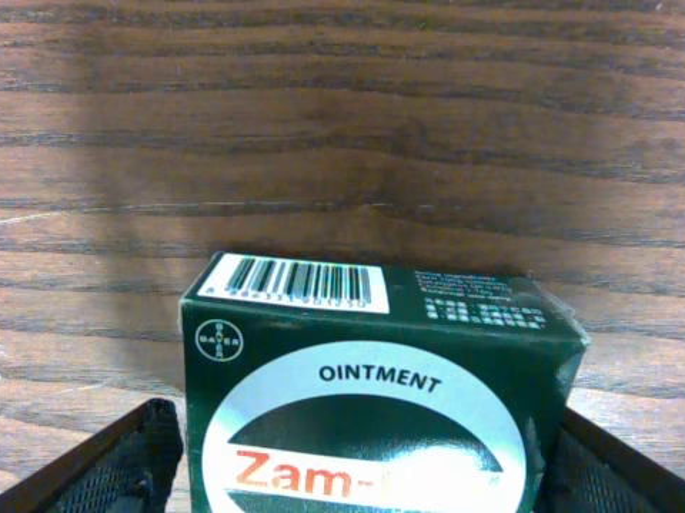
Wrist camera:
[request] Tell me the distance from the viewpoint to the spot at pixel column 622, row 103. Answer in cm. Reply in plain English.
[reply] From the viewpoint of this photo, the spot at pixel column 622, row 103 is 8.2 cm away.
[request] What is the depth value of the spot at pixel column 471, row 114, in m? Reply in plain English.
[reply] The camera is separated from the spot at pixel column 471, row 114 by 0.083 m.
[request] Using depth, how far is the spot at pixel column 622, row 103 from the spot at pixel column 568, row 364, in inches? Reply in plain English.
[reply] The actual distance between the spot at pixel column 622, row 103 and the spot at pixel column 568, row 364 is close to 1.9 in.
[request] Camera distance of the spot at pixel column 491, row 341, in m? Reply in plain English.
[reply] The spot at pixel column 491, row 341 sits 0.067 m from the camera.
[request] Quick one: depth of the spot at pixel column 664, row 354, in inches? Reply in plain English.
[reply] The depth of the spot at pixel column 664, row 354 is 3.9 in.
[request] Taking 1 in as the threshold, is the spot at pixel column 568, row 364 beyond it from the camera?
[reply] Yes.
